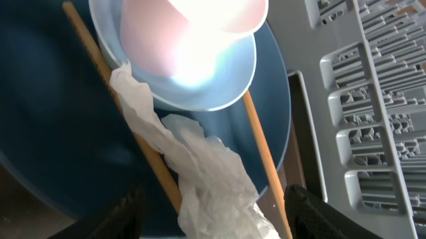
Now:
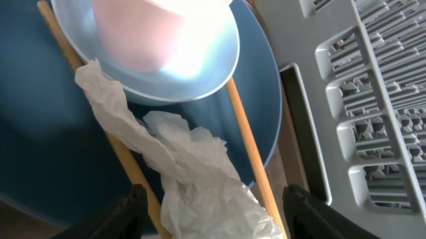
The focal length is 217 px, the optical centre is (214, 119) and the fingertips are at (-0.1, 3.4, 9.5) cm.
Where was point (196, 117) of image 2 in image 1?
[206, 124]
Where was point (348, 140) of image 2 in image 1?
[346, 147]
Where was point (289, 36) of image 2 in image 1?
[295, 45]
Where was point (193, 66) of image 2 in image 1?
[203, 75]
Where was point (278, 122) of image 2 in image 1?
[288, 128]
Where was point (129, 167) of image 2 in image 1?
[156, 167]
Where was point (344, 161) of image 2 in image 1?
[341, 166]
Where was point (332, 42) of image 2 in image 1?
[336, 54]
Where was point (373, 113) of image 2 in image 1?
[370, 124]
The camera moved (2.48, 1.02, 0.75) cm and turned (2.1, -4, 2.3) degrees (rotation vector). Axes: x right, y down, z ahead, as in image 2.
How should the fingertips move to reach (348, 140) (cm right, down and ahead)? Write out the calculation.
Same point in image 1: (346, 147)
Lens distortion: small
With the camera's turn undone = (346, 147) rotated by (-2.1, 4, -2.3) degrees = (370, 151)
Shift in x = 370 - 348 = 22 px
Pixels from centre = 370 - 214 = 156 px
Depth = (focal length × move right - pixels from centre × move ahead) / shift = (217 × 2.48 - 156 × 0.75) / 22 = (538.16 - 117) / 22 = 421.16 / 22 = 19.1 cm
Right of the camera = (x - centre x) × depth / focal length = (348 - 214) × 19.1 / 217 = 11.8 cm
Down from the camera = (y - centre y) × depth / focal length = (140 - 119) × 19.1 / 217 = 1.8 cm
Offset = (right, down, depth) - fingertips = (11.8, 1.8, 19.1) - (-0.1, 3.4, 9.5) = (11.9, -1.6, 9.6) cm
Between the fingers? no
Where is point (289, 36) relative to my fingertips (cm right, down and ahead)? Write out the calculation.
Same point in image 1: (295, 45)
Lens distortion: small
With the camera's turn undone = (295, 45) rotated by (-2.1, 4, -2.3) degrees = (309, 48)
Shift in x = 309 - 289 = 20 px
Pixels from centre = 309 - 214 = 95 px
Depth = (focal length × move right - pixels from centre × move ahead) / shift = (217 × 2.48 - 95 × 0.75) / 20 = (538.16 - 71.25) / 20 = 466.91 / 20 = 23.3 cm
Right of the camera = (x - centre x) × depth / focal length = (289 - 214) × 23.3 / 217 = 8.1 cm
Down from the camera = (y - centre y) × depth / focal length = (36 - 119) × 23.3 / 217 = -8.9 cm
Offset = (right, down, depth) - fingertips = (8.1, -8.9, 23.3) - (-0.1, 3.4, 9.5) = (8.2, -12.3, 13.8) cm
Between the fingers? no
